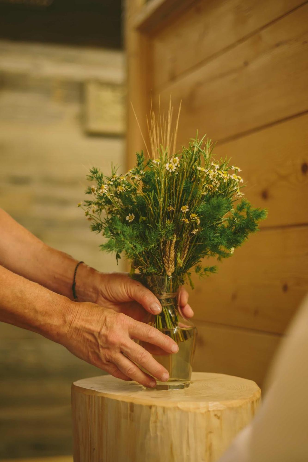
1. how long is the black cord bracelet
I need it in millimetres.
About 66 mm
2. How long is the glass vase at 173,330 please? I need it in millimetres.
About 172 mm
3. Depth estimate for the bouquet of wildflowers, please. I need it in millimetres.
About 1096 mm
